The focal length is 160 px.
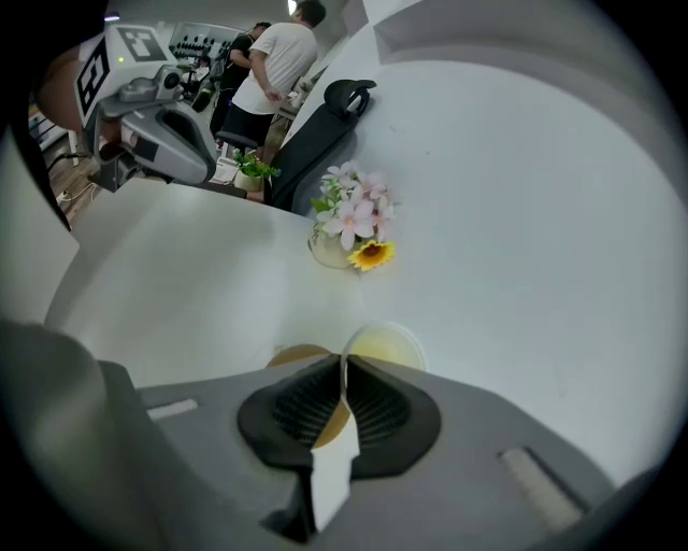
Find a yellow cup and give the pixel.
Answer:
(387, 347)

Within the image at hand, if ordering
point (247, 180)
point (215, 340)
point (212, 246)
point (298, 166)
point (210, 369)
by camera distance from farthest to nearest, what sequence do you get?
point (247, 180), point (298, 166), point (212, 246), point (215, 340), point (210, 369)

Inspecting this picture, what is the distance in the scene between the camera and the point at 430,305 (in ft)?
0.781

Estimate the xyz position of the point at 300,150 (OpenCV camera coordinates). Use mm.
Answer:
(-181, -503, 554)

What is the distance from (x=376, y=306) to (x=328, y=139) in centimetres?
52.4

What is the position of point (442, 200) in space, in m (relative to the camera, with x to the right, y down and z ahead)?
(0.165, -0.125, 0.239)

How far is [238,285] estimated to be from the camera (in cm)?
22.2

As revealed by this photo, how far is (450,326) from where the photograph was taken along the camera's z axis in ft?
0.674

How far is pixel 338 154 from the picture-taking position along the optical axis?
59.4 centimetres

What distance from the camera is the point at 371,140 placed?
42.4 centimetres

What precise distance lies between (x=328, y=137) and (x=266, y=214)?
1.166 feet

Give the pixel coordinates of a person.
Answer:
(281,55)

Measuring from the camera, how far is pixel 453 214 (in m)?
0.222

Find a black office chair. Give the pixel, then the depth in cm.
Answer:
(323, 130), 47.9 cm

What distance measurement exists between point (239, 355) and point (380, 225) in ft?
0.923

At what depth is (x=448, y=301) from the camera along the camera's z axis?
0.705 ft

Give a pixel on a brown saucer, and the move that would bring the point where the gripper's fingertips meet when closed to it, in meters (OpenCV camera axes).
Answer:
(296, 353), offset (-0.049, 0.038, 0.064)

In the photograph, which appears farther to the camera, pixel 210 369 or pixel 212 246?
pixel 212 246

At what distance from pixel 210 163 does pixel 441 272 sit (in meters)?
0.320

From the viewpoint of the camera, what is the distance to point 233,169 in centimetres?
62.2

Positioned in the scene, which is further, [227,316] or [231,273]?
[231,273]
